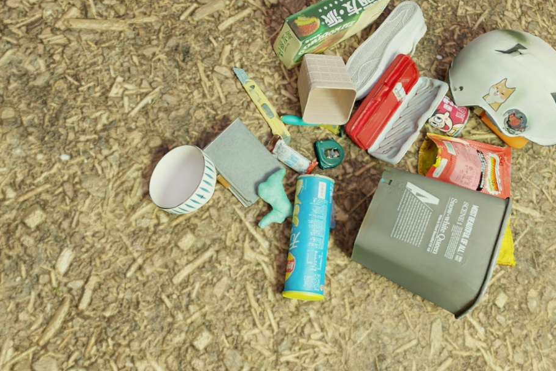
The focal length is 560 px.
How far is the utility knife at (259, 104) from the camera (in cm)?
107.0
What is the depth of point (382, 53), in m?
1.111
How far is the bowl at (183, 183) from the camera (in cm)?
94.2
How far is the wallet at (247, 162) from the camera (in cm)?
100.5
